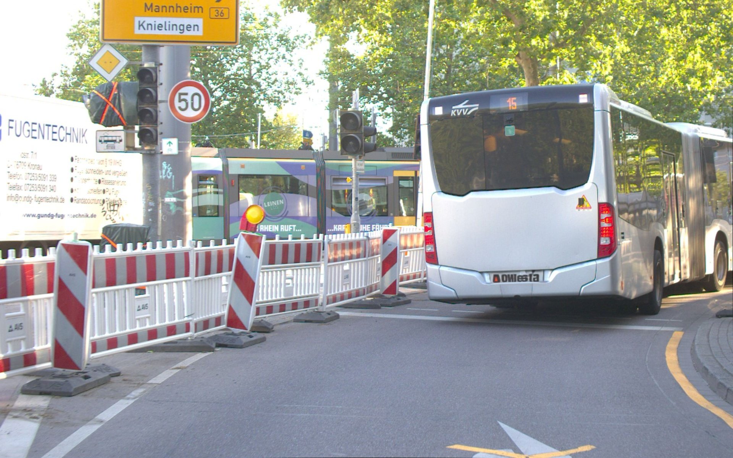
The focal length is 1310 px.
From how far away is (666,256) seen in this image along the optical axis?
19090 millimetres

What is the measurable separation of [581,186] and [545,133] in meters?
0.78

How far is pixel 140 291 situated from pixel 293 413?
296 centimetres

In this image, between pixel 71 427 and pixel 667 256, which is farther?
pixel 667 256

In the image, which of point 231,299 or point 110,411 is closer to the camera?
point 110,411

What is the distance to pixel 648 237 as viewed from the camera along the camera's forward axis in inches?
688

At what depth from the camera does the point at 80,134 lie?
2401 centimetres

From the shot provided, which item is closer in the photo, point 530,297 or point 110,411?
point 110,411

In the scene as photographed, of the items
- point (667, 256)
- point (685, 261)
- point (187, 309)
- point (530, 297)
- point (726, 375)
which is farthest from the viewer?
point (685, 261)

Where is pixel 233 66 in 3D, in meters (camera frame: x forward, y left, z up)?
(71.06, 7.07, 8.52)

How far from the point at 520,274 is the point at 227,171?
2360 centimetres

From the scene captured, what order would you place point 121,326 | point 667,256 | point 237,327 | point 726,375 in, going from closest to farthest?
point 121,326 < point 726,375 < point 237,327 < point 667,256

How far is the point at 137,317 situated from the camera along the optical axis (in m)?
12.0

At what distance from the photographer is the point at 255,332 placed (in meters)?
13.9

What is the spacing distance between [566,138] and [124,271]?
650cm

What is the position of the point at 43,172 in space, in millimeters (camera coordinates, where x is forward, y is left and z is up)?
(22850, 5601, 901)

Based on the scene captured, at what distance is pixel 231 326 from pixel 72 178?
34.2ft

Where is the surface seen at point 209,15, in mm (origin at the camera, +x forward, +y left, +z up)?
(18090, 2133, 2870)

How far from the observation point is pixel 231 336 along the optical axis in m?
13.7

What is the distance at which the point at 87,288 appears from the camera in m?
10.4

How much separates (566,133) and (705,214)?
7.96 m

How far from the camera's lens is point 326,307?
57.1 feet

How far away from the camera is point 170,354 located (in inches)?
514
